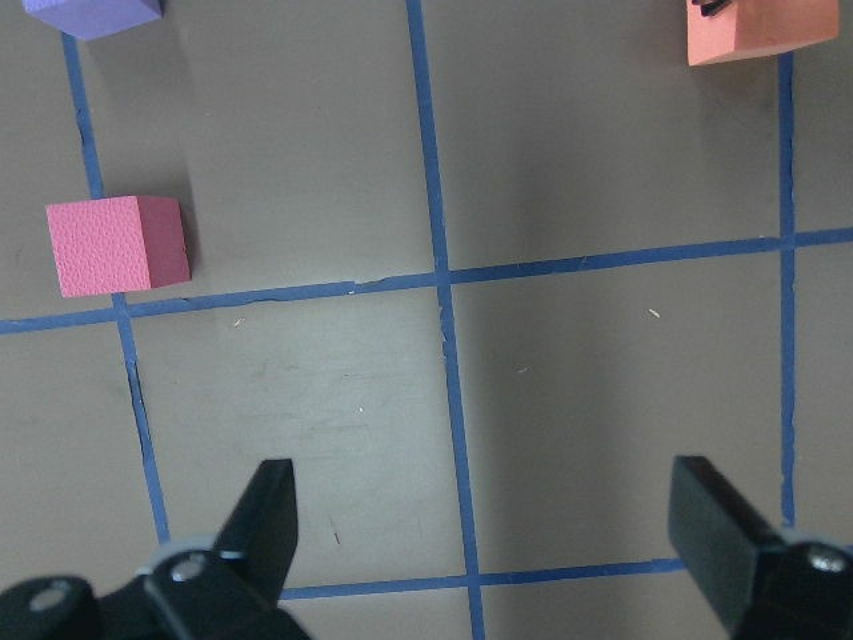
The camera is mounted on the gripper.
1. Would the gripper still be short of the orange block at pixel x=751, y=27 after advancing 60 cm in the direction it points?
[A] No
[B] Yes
A
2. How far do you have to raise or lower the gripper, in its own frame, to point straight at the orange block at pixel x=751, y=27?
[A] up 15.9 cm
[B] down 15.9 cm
A
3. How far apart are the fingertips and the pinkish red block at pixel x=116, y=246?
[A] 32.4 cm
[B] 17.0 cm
A
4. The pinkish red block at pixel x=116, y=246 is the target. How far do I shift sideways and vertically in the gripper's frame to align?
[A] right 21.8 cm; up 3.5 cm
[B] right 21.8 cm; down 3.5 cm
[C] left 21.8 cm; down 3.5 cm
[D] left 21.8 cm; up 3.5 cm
D
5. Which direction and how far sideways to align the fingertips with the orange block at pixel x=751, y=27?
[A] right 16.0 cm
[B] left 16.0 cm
A
